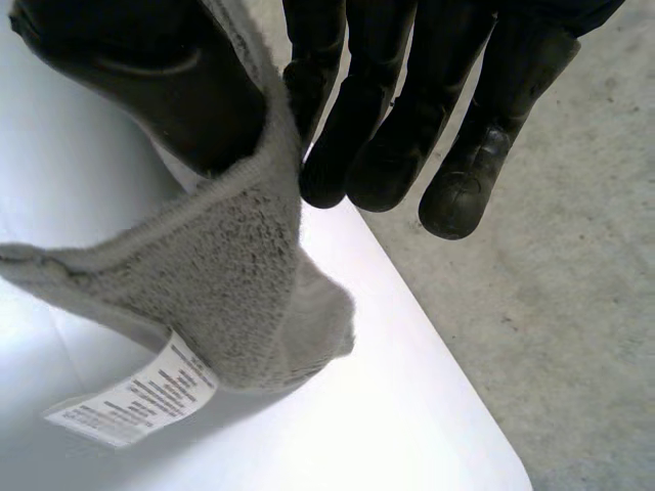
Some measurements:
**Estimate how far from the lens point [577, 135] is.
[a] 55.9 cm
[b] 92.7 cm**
[a]

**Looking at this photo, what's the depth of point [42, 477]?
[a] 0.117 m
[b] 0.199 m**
[b]

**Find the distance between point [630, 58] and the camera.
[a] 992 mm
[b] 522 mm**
[b]

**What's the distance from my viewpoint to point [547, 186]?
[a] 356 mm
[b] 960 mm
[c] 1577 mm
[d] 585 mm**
[d]

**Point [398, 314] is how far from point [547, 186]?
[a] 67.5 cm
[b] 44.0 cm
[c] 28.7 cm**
[c]

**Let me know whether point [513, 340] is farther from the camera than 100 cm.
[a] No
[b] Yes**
[a]

